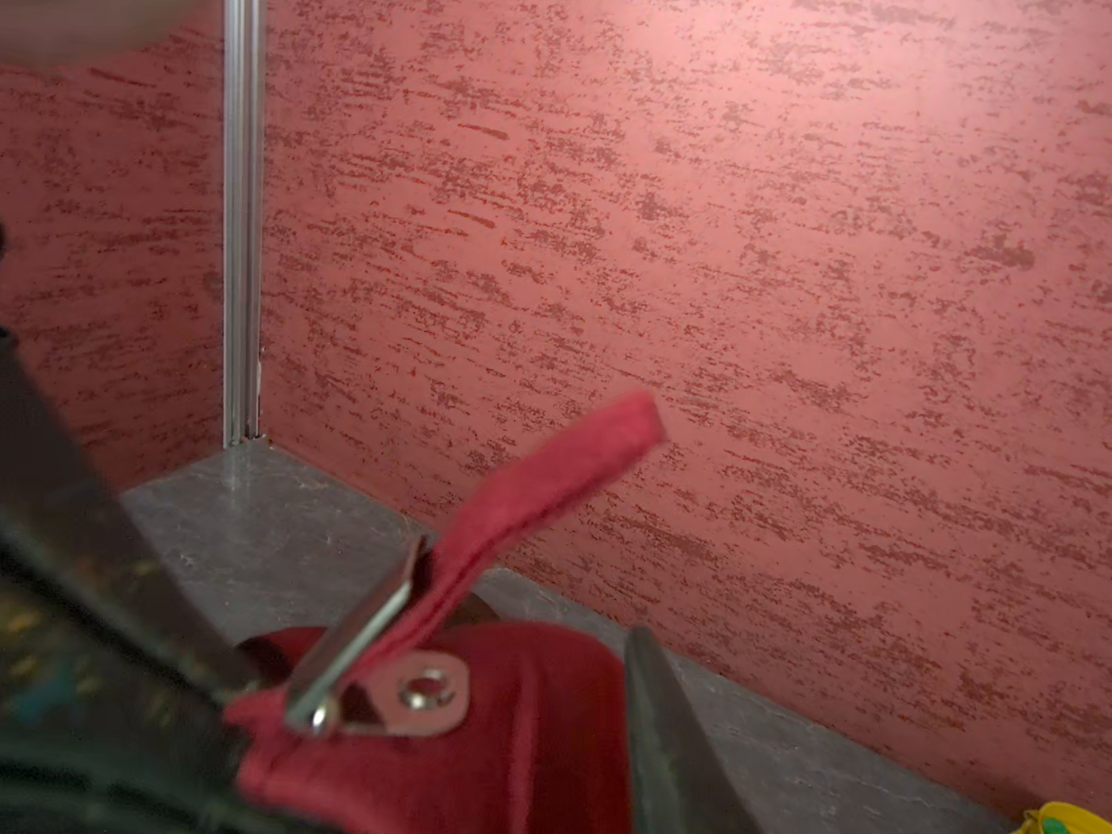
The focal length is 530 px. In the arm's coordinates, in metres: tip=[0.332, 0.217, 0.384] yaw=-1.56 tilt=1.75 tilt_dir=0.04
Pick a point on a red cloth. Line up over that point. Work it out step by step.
Red cloth: pixel (527, 774)
Going straight down, the gripper lands at: (565, 663)
Gap right in the picture ~ -0.006 m
Gap up in the picture ~ -0.026 m
Picture right, in the arm's axes = (cos(yaw), sin(yaw)) = (cos(-1.56), sin(-1.56)) = (0.011, -1.000)
Picture up, in the arm's axes = (-sin(yaw), cos(yaw)) = (1.000, 0.011)
Move = gap right * picture right + gap up * picture up = -0.006 * (0.011, -1.000) + (-0.026) * (1.000, 0.011) = (-0.026, 0.006) m
Target = tip + move = (0.332, 0.217) + (-0.026, 0.006) = (0.306, 0.223) m
Length of the move = sqrt((-0.026)**2 + 0.006**2) = 0.027 m
Already lined up (within 0.02 m)? 0.027 >= 0.02, so no
